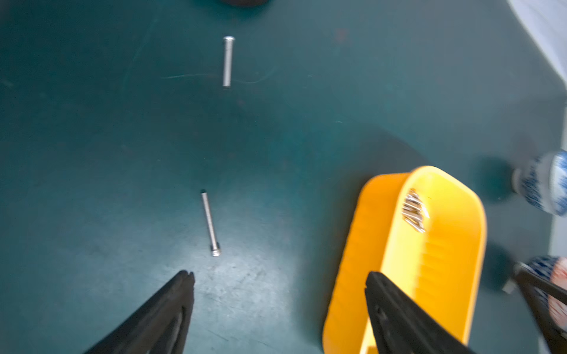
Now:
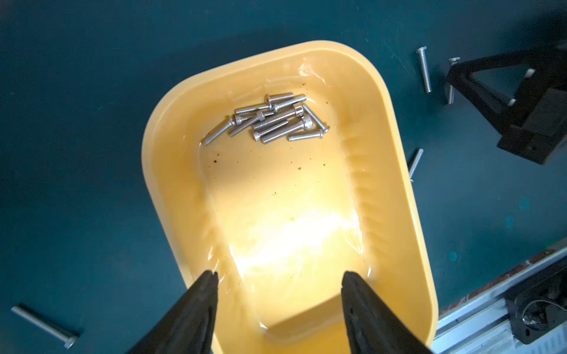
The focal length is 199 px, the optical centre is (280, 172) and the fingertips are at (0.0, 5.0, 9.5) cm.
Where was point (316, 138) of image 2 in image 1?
[415, 229]
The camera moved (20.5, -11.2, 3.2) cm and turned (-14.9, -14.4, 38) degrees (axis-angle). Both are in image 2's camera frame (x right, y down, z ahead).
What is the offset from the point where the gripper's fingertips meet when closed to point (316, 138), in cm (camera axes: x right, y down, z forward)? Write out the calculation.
Match in image 1: (415, 229)
Lens distortion: small
Without the rotation = (415, 229) rotated by (14.9, 14.4, -38) degrees = (497, 47)
Shift in x = 497 - 316 = 181 px
Pixels from centre = 497 - 280 = 217 px
Depth = (focal length × move right - pixels from centre × move ahead) / shift = (199 × 20.5 - 217 × 3.2) / 181 = (4079.5 - 694.4) / 181 = 3385.1 / 181 = 18.7 cm
Right of the camera ≈ 3.3 cm
Down from the camera ≈ -3.0 cm
Offset = (right, down, depth) - fingertips = (3.3, -3.0, 18.7) - (0.0, 5.0, 9.5) = (3.3, -8.0, 9.2) cm
Would closing now pinch that exact spot? no
